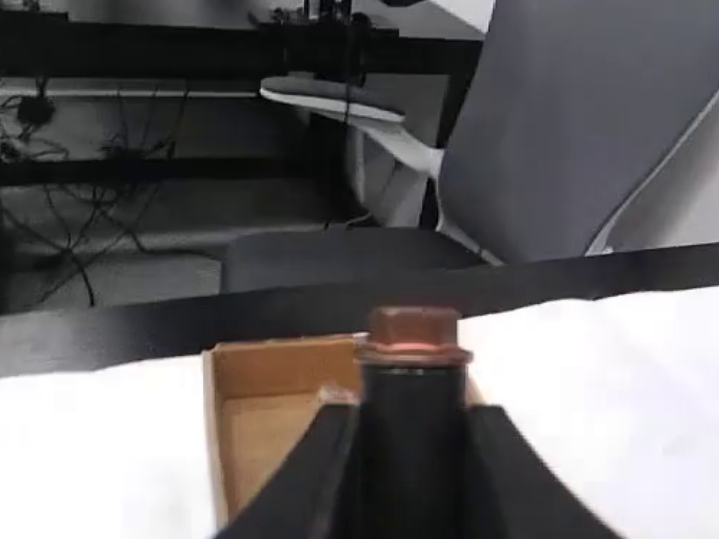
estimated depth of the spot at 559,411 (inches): 18.4
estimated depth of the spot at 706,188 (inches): 37.0
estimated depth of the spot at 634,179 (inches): 34.2
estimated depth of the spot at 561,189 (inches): 38.6
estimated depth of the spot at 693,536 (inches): 15.5
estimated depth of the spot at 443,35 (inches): 50.6
